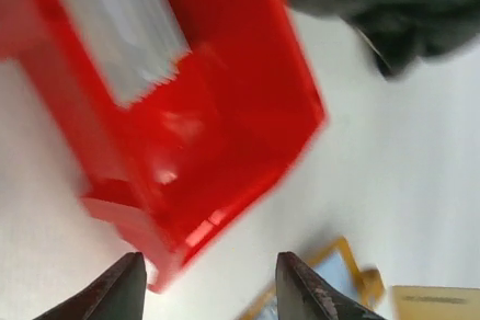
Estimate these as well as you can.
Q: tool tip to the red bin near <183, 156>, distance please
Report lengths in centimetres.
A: 15.1 centimetres.
